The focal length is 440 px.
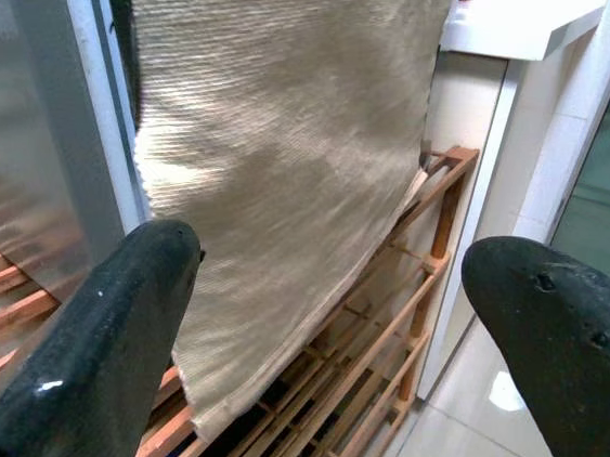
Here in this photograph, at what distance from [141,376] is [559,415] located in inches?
2.83

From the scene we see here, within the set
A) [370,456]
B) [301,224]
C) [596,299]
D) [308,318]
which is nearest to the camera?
[596,299]

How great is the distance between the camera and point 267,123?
19.7 cm

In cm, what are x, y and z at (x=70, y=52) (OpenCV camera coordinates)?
(-8.6, -6.5, 15.4)

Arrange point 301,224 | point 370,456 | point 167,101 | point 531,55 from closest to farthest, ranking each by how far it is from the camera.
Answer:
point 167,101 → point 301,224 → point 531,55 → point 370,456

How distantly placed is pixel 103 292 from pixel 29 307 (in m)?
0.303

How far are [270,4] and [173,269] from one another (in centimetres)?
13.1

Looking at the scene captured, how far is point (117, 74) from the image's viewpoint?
152 millimetres

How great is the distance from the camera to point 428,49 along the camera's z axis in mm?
355

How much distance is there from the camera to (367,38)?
25.4cm

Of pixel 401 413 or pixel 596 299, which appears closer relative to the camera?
pixel 596 299

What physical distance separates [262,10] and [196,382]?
19.5 cm

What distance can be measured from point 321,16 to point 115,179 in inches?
4.80

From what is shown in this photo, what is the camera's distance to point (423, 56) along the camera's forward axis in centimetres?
34.8

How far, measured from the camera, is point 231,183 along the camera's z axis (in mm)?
192

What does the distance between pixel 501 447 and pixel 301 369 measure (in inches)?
23.13

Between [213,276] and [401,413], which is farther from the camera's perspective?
[401,413]

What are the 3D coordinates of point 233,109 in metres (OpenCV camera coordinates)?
(-0.030, -0.049, 0.177)

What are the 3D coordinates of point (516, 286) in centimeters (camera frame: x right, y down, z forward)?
(4.0, 1.1, 8.2)

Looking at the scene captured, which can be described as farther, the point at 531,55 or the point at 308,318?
the point at 531,55

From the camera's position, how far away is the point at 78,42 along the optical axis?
0.148 meters

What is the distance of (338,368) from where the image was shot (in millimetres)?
521

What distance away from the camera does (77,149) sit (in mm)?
182
